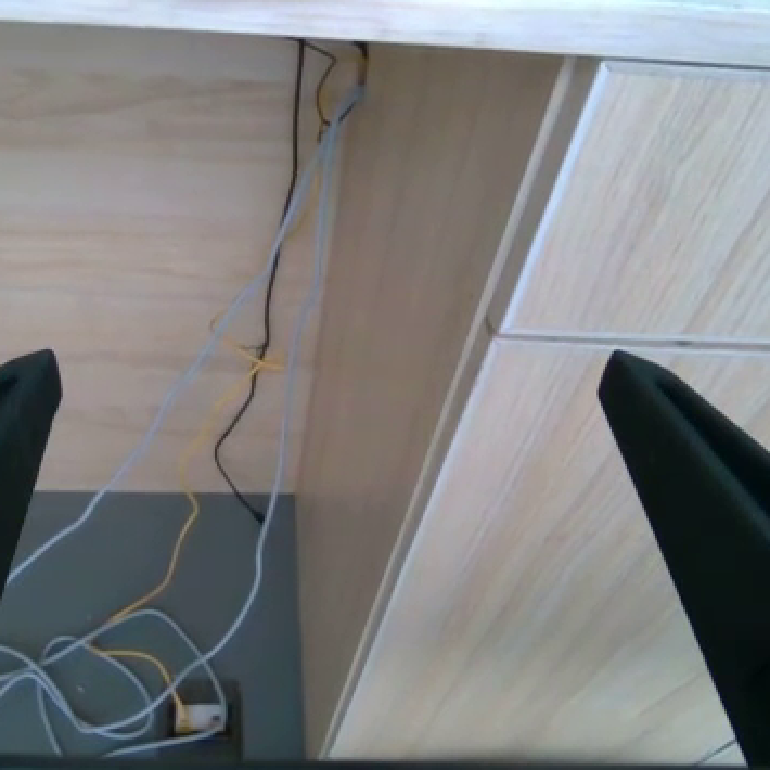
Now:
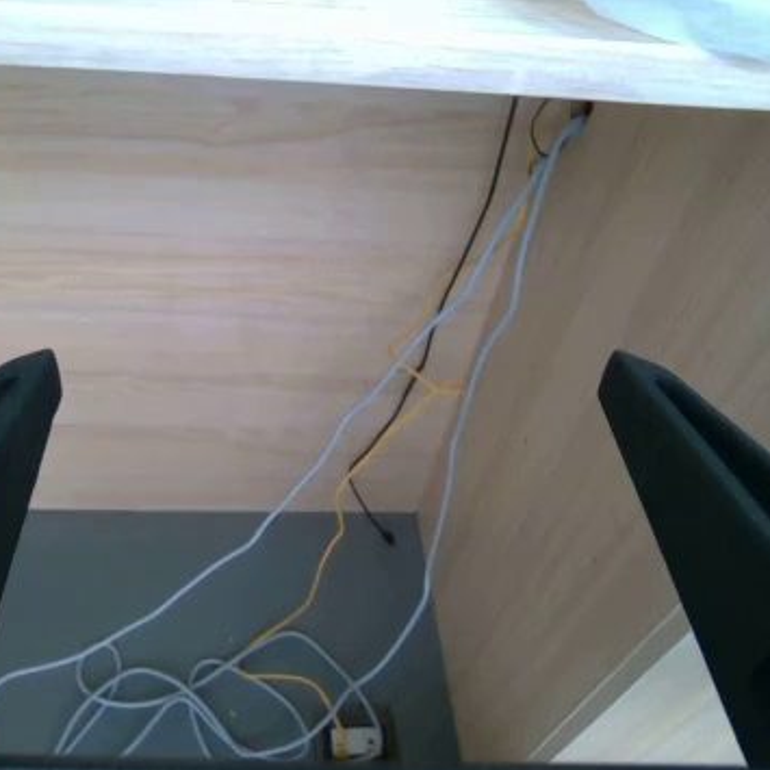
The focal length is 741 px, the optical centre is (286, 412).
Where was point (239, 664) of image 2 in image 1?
[92, 641]
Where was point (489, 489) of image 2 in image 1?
[319, 465]
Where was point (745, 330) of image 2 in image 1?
[417, 287]
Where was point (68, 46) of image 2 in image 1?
out of view
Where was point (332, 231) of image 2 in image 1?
[147, 205]
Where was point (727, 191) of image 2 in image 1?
[414, 149]
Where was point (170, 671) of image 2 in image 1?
[20, 647]
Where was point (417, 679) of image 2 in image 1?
[271, 659]
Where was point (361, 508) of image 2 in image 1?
[230, 489]
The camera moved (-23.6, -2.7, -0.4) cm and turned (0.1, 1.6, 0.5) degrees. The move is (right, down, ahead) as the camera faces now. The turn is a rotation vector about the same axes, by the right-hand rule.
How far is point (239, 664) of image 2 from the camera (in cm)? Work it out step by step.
Match in image 1: (92, 641)
Lens distortion: small
Corrected for the turn = (92, 641) rotated by (-0.1, -1.6, -0.5) degrees = (72, 646)
Shift in x = 72 - 239 = -167 px
Pixels from centre = 72 - 286 = -214 px
Depth = (focal length * move right - pixels from centre * move ahead) / shift = (741 * (-23.6) - (-214) * (-0.4)) / (-167) = (-17487.6 - 85.6) / (-167) = -17573.2 / (-167) = 105.2 cm
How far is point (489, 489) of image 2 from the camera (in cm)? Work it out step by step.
Match in image 1: (319, 465)
Lens distortion: small
Corrected for the turn = (319, 465) rotated by (-0.1, -1.6, -0.5) degrees = (299, 466)
Shift in x = 299 - 489 = -190 px
Pixels from centre = 299 - 286 = 13 px
Depth = (focal length * move right - pixels from centre * move ahead) / shift = (741 * (-23.6) - 13 * (-0.4)) / (-190) = (-17487.6 - (-5.2)) / (-190) = -17482.4 / (-190) = 92.0 cm
